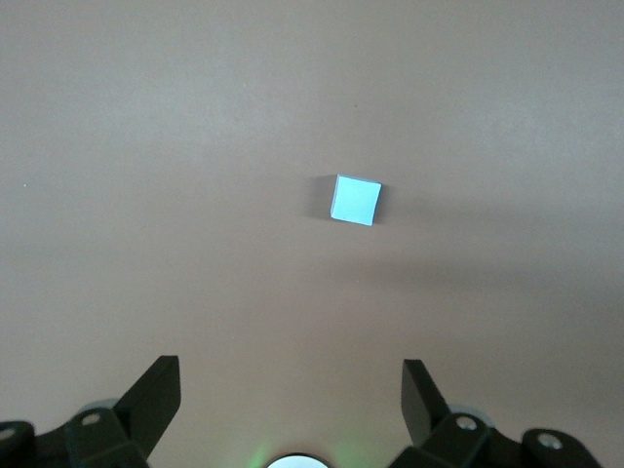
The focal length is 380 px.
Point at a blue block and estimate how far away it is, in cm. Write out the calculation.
Location: (356, 195)
Opposite edges: (351, 222), (359, 179)
Size in the image = sqrt((359 - 351)^2 + (222 - 179)^2) = 44 px
True size ≈ 6.1 cm
Depth = focal length * true size / size in the image = 380 * 6.1 / 44 = 52.7 cm
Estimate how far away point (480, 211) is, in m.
0.59
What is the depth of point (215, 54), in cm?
54.8
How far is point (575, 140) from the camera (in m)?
0.56
